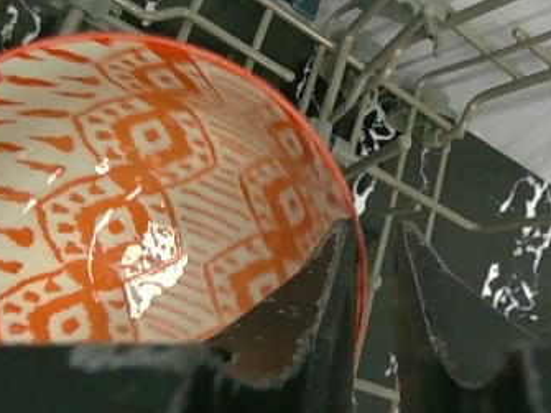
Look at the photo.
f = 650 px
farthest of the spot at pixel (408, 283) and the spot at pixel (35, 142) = the spot at pixel (35, 142)
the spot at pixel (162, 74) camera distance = 6.1 in
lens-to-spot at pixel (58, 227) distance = 6.9 in
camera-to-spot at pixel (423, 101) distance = 12.3 in
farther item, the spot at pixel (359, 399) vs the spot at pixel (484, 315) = the spot at pixel (359, 399)
